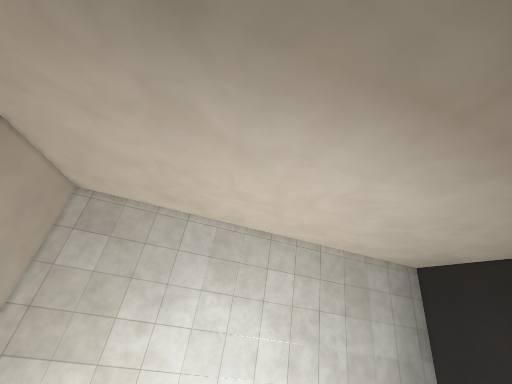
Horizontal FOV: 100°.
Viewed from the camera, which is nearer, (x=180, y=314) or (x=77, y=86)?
(x=77, y=86)

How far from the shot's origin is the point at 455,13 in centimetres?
69.9

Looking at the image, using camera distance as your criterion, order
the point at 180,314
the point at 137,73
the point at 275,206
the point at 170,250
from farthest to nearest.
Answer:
the point at 170,250 → the point at 180,314 → the point at 275,206 → the point at 137,73

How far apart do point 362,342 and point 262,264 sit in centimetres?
168.9

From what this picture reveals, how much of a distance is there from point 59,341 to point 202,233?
1.68m

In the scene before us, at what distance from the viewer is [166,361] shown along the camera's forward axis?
2234mm

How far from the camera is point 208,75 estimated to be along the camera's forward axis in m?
1.03

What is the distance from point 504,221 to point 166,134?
282.7 centimetres

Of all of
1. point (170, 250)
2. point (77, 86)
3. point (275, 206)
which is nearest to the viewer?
point (77, 86)

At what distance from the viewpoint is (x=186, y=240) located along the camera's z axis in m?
2.77

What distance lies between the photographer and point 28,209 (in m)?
2.05

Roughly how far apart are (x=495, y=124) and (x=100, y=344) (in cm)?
346.5

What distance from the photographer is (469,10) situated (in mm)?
688

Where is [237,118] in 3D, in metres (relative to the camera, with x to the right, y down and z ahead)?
(-0.108, -0.429, 1.252)

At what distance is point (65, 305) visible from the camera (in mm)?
2190

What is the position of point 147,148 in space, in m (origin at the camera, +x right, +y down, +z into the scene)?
(-0.848, -0.340, 1.674)

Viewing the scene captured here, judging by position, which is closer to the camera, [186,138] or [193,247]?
[186,138]

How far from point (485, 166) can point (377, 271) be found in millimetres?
2578

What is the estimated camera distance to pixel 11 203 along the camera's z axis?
6.089 feet

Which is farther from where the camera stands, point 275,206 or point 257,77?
point 275,206

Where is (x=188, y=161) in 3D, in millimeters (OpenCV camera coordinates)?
(-551, -249, 1750)

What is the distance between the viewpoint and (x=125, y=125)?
1467 mm

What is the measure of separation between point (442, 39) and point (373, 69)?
0.724 ft
